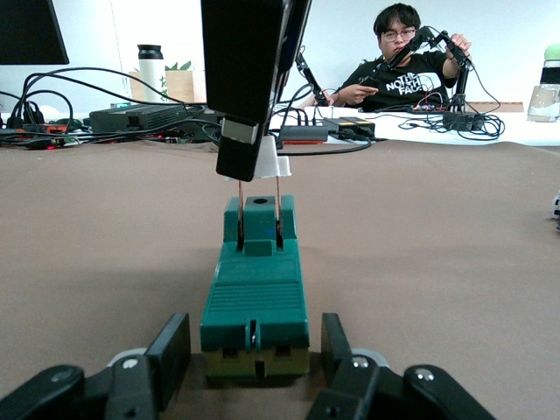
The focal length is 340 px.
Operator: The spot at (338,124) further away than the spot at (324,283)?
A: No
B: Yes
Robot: B
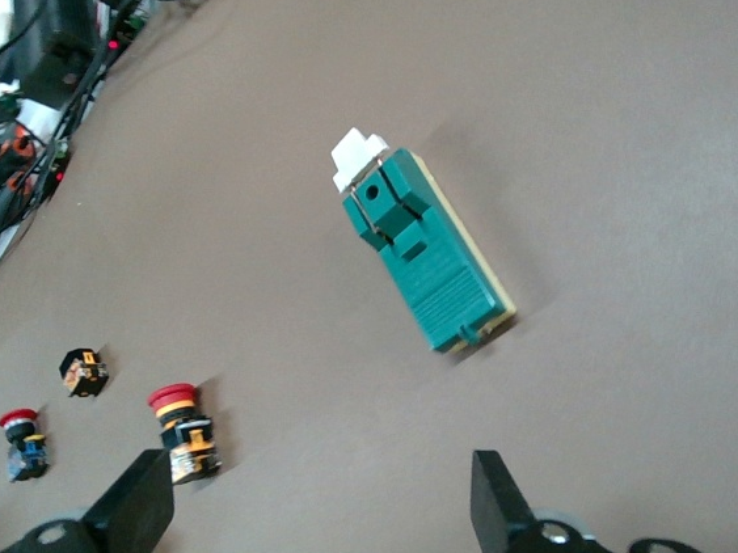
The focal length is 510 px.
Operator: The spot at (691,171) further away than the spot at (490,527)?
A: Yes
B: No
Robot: A
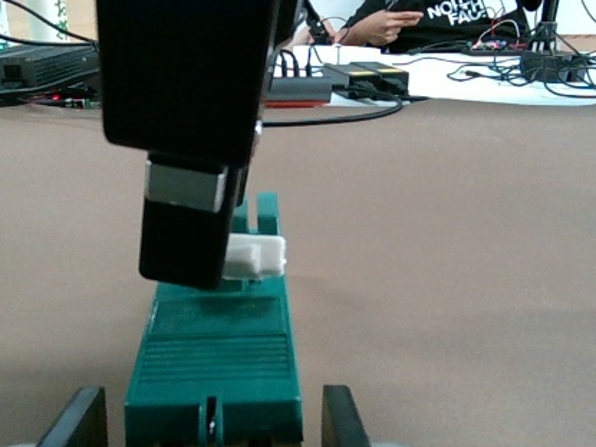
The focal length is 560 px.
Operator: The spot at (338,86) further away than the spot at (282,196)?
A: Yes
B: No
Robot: A
